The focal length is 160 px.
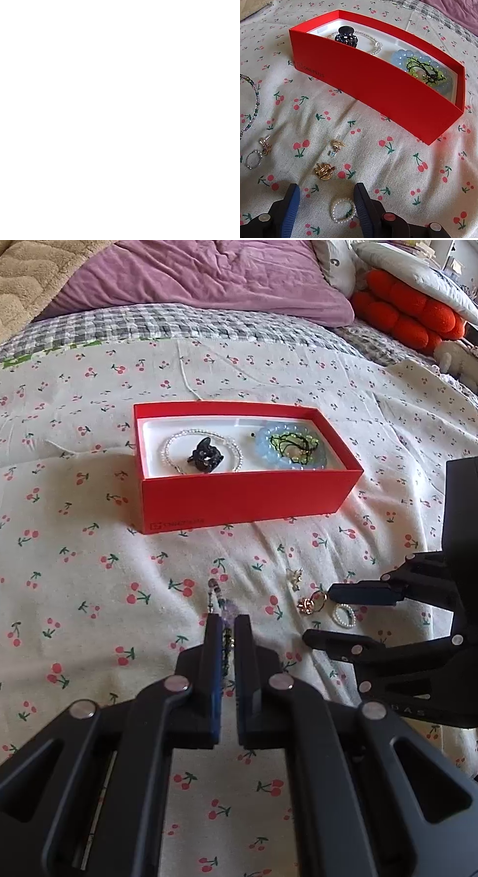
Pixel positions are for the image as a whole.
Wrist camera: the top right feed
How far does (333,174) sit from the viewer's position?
119mm

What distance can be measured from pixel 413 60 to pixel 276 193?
182 mm

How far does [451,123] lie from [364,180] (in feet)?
0.283

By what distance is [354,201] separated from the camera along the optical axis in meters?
0.103

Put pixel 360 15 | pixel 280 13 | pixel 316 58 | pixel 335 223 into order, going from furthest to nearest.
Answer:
pixel 280 13 → pixel 360 15 → pixel 316 58 → pixel 335 223

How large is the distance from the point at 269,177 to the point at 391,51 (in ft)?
0.578

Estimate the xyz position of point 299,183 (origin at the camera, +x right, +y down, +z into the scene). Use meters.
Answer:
(-0.045, 0.049, 0.109)

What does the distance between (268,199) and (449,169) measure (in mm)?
162

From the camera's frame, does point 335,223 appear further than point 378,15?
No

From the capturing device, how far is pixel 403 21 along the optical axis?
287mm

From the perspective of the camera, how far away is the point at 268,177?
10.5cm

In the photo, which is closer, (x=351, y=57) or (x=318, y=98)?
(x=351, y=57)

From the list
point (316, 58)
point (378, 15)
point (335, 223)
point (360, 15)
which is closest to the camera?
point (335, 223)

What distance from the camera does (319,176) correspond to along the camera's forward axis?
4.54 inches

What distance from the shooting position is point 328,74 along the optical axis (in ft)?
0.525

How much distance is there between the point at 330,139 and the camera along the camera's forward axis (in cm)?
13.3

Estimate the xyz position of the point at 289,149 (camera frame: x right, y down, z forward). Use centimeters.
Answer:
(-5.8, 2.5, 12.3)

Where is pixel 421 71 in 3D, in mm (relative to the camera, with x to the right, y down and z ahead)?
(64, -50, 149)

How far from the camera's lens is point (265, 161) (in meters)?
0.113

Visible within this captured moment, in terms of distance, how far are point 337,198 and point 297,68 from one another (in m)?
0.154

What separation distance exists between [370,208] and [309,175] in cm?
5.8

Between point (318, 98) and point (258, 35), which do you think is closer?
point (318, 98)

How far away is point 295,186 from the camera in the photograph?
0.314ft
